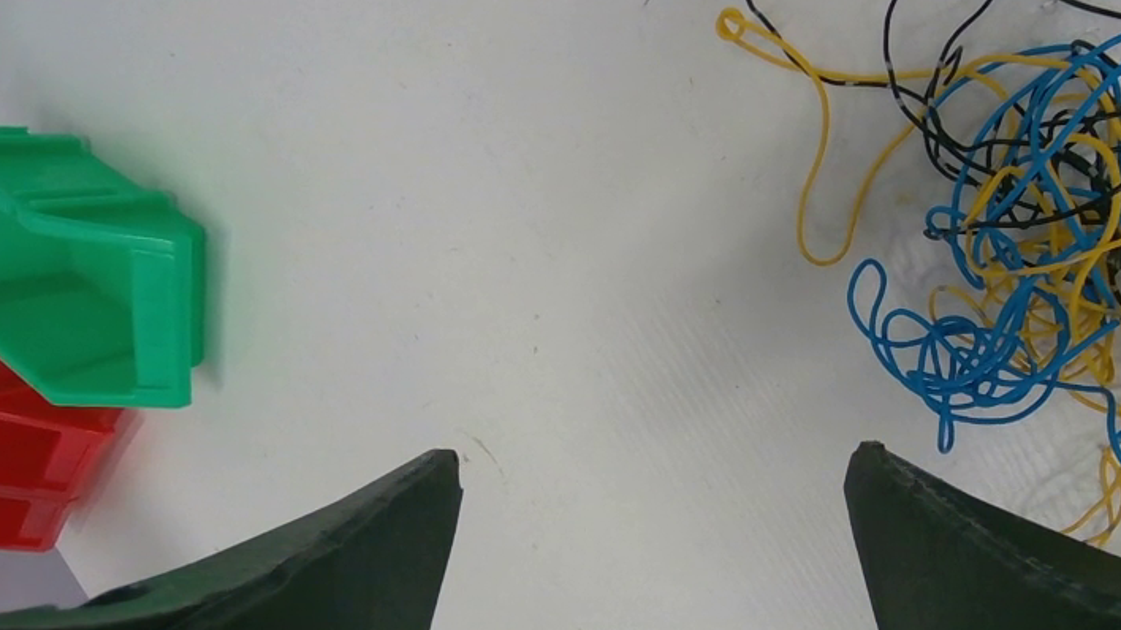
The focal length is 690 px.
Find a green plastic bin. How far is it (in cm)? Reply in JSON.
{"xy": [113, 349], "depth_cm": 44.4}
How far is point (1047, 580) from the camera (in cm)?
7.5
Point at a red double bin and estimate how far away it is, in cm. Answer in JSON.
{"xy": [34, 455], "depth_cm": 54.4}
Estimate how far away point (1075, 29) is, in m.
0.199
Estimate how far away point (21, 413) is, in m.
0.468
